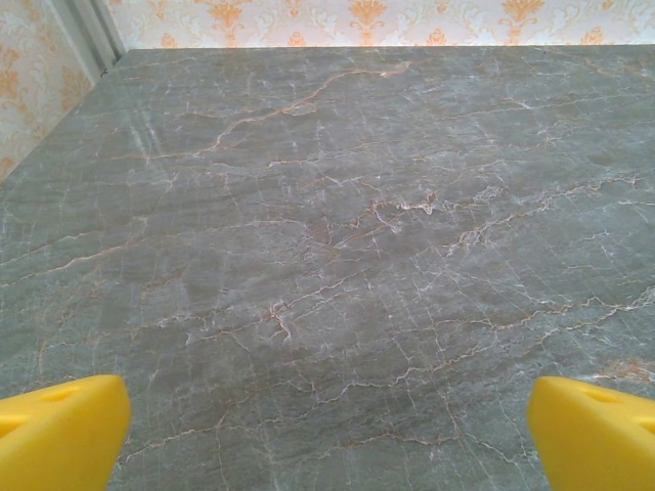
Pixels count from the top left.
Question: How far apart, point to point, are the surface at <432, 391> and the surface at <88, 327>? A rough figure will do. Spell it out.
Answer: Seventeen centimetres.

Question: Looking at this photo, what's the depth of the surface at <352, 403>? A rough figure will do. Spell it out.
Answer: Seventeen centimetres.

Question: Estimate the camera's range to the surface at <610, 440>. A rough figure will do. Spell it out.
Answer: Seven centimetres.

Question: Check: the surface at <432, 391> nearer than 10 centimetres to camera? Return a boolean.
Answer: False

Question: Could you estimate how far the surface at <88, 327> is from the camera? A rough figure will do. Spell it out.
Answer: Twenty centimetres.

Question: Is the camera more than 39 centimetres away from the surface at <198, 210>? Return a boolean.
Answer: False

